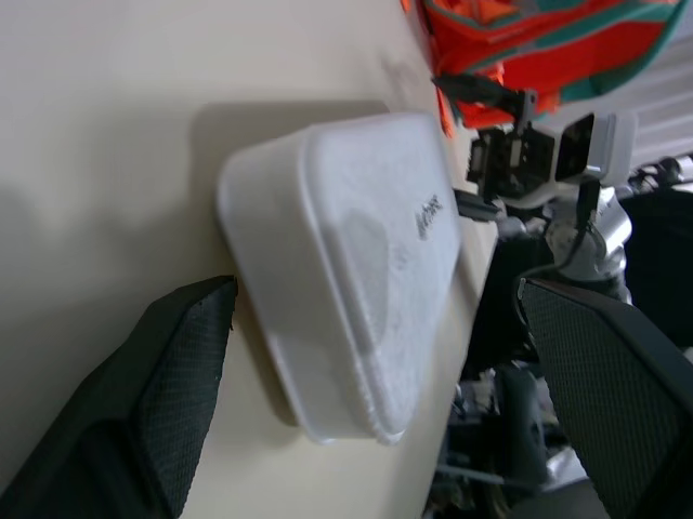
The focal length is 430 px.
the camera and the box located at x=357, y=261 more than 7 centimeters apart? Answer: yes
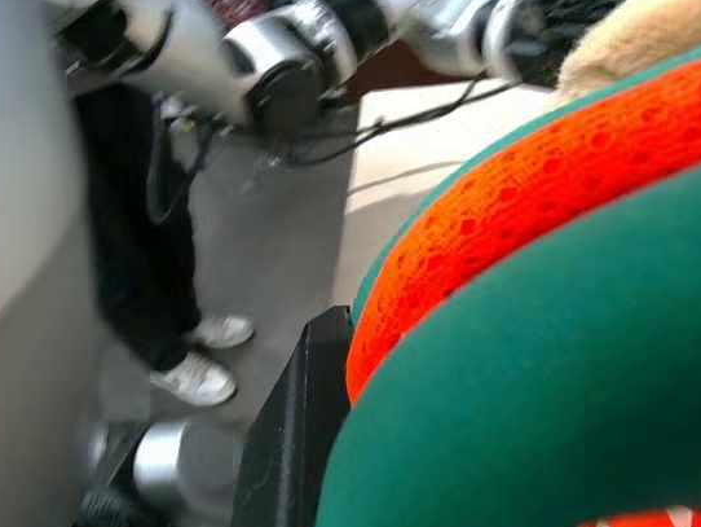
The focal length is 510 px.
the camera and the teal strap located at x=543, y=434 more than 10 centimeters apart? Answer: no
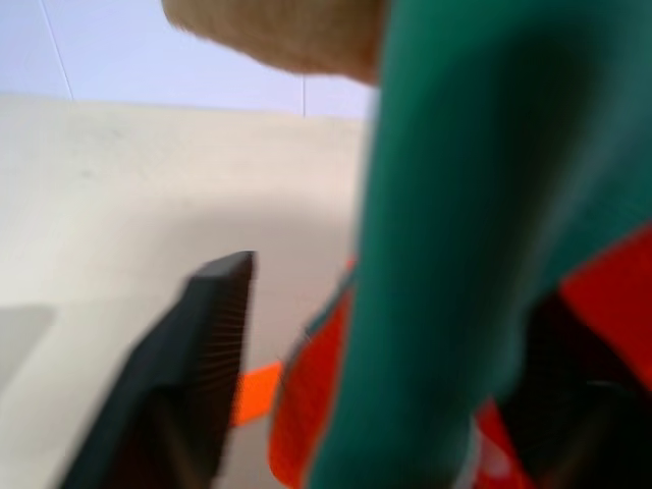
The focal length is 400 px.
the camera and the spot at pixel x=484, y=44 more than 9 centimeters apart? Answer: no
